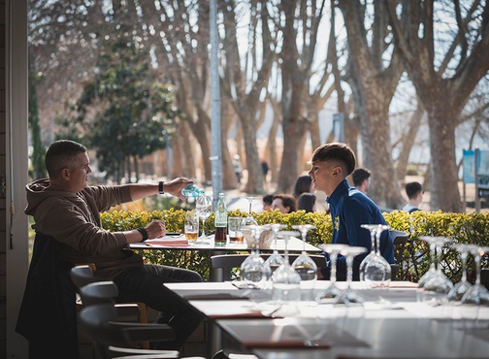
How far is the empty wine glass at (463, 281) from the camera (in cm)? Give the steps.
Endpoints: (463, 243), (457, 300)
Physical size ~ 28.3 cm
Size in pixels = sqrt((463 - 457)**2 + (300 - 243)**2) = 57 px
Focal length ~ 910 px
Distance from the camera = focal length * physical size / size in pixels = 910 * 28.3 / 57 = 451.8 cm
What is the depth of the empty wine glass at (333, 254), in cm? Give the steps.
Endpoints: (332, 244), (327, 303)
Physical size ~ 30.9 cm
Size in pixels = sqrt((332 - 327)**2 + (303 - 244)**2) = 59 px
Distance from the camera = focal length * physical size / size in pixels = 910 * 30.9 / 59 = 476.6 cm
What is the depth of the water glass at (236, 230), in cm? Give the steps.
Endpoints: (235, 216), (235, 243)
Physical size ~ 22.4 cm
Size in pixels = 243 - 216 = 27 px
Distance from the camera = focal length * physical size / size in pixels = 910 * 22.4 / 27 = 755.0 cm
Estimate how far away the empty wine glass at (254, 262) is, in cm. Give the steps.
Endpoints: (259, 226), (255, 286)
Physical size ~ 33.5 cm
Size in pixels = sqrt((259 - 255)**2 + (286 - 226)**2) = 60 px
Distance from the camera = focal length * physical size / size in pixels = 910 * 33.5 / 60 = 508.1 cm
